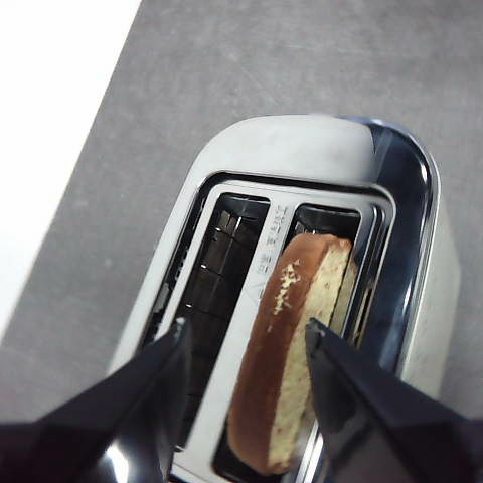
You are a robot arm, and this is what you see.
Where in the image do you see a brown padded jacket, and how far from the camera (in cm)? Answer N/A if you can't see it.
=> N/A
